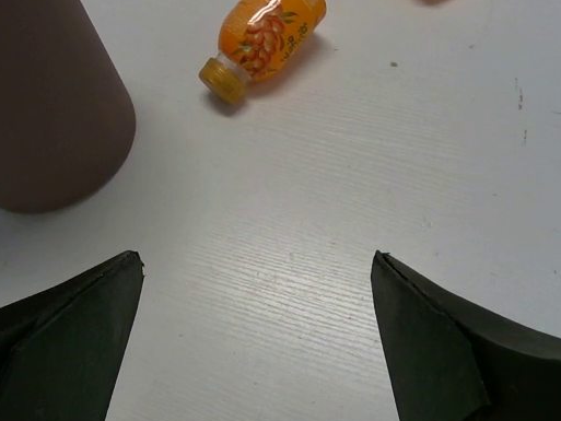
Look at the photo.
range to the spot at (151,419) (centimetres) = 28.7
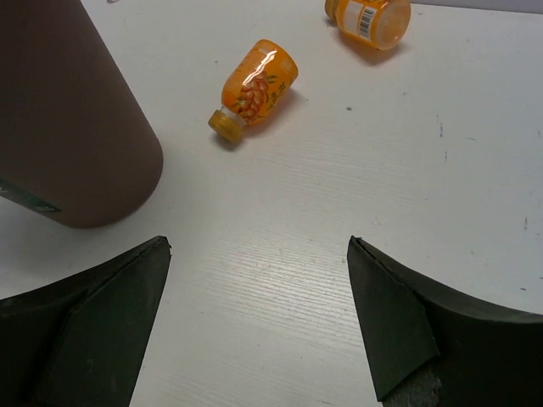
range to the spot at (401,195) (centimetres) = 36.0
